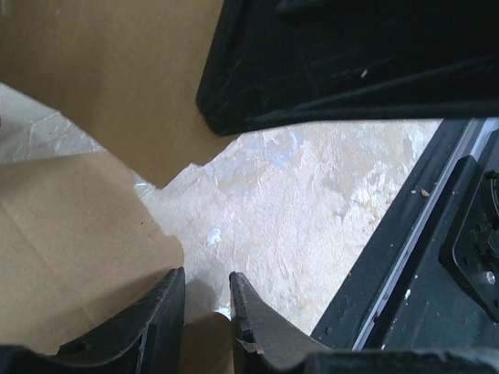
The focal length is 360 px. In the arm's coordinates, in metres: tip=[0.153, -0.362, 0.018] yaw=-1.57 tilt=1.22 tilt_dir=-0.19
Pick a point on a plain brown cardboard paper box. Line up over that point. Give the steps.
Plain brown cardboard paper box: at (45, 246)
Where the gripper would land: (196, 284)
Gap right in the picture ≈ -0.062 m
Gap up in the picture ≈ 0.008 m
Picture right, in the arm's axes = (cos(yaw), sin(yaw)) = (cos(-1.57), sin(-1.57)) = (0.001, -1.000)
Picture up, in the arm's axes = (-sin(yaw), cos(yaw)) = (1.000, 0.001)
Move = gap right × picture right + gap up × picture up = -0.062 × (0.001, -1.000) + 0.008 × (1.000, 0.001) = (0.008, 0.062) m
Goal = tip + move = (0.153, -0.362) + (0.008, 0.062) = (0.161, -0.300) m
Length of the move = √(0.008² + 0.062²) = 0.063 m
Lined up to begin with (within 0.02 m)? 0.063 ≥ 0.02, so no
